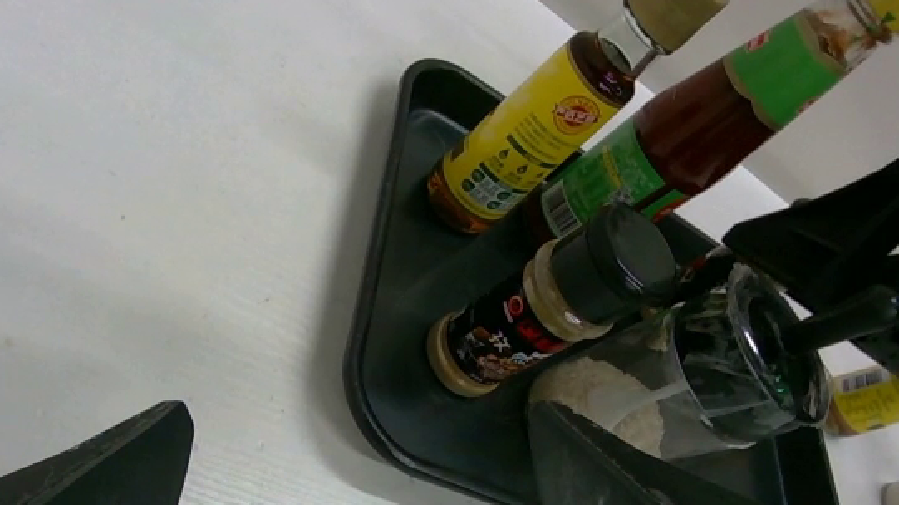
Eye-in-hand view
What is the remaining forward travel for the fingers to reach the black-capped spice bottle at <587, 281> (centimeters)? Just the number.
8
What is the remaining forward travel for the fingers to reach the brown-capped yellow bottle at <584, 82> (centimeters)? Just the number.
17
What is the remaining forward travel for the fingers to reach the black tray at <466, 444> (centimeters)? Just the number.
7
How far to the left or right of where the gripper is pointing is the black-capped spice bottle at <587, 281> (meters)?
right by 0.08
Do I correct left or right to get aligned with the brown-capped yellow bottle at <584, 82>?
right
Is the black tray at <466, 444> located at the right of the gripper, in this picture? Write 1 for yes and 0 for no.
1
